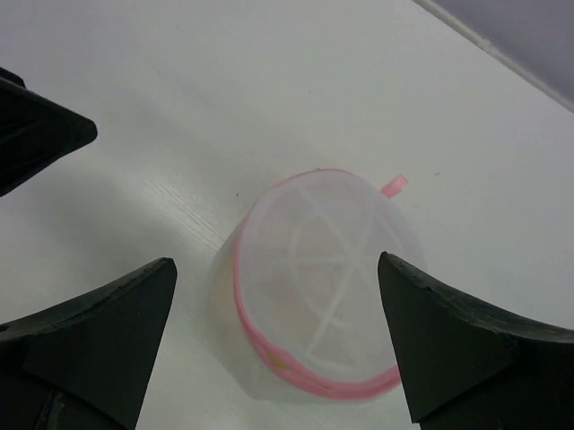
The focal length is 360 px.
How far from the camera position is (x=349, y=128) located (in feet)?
1.406

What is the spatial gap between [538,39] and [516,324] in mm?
520

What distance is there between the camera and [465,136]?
44.0 cm

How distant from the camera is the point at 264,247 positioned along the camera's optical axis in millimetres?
258

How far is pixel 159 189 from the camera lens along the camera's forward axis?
1.277 feet

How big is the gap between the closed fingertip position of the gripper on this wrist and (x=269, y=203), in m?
0.123

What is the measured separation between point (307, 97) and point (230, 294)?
251 millimetres

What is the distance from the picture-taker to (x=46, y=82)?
41.0 cm

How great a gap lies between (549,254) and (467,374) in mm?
426

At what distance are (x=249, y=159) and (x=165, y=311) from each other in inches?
11.47

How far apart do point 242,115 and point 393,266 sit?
335mm

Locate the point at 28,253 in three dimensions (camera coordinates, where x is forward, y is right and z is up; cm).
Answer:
(36.0, -26.8, -3.7)

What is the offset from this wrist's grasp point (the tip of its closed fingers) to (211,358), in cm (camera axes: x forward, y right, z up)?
(20.2, -7.2, -12.1)

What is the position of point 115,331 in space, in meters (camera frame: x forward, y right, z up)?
(0.097, -0.048, -0.031)

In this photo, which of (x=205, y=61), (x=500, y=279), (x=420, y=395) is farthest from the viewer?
(x=205, y=61)

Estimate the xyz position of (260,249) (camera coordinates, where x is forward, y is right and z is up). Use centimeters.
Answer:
(25.7, -2.0, -2.3)

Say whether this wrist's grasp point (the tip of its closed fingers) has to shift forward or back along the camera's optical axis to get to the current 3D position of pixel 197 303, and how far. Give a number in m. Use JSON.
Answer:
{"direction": "forward", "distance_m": 0.214}

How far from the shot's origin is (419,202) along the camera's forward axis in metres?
0.412

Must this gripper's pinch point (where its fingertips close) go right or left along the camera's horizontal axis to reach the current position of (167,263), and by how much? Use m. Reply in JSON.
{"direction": "left", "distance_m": 0.043}

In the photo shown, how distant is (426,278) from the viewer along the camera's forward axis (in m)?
0.113

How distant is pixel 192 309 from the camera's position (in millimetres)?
361

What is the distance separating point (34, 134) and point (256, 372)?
0.278 m

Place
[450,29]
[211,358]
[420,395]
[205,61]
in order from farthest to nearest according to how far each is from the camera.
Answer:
[450,29] → [205,61] → [211,358] → [420,395]

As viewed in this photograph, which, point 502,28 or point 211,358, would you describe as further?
point 502,28

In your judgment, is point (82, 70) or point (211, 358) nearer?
point (211, 358)

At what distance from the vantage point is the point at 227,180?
398mm

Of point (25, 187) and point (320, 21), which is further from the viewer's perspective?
point (320, 21)
